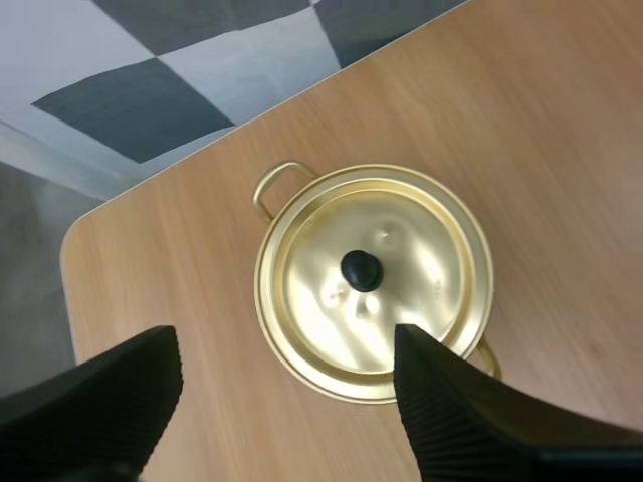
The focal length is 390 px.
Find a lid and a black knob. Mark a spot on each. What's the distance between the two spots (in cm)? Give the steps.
Lid: pixel (387, 268), depth ≈ 28.4 cm
Black knob: pixel (363, 270), depth ≈ 25.3 cm
Offset in the image plane ≈ 2.0 cm
Depth offset = 28.4 − 25.3 = 3.1 cm
Straight-line distance = √(offset in the image plane² + depth offset²) = √(2.0² + 3.1²) = 3.7 cm
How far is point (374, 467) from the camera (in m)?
0.317
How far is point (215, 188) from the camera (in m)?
0.422
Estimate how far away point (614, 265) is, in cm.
29.6
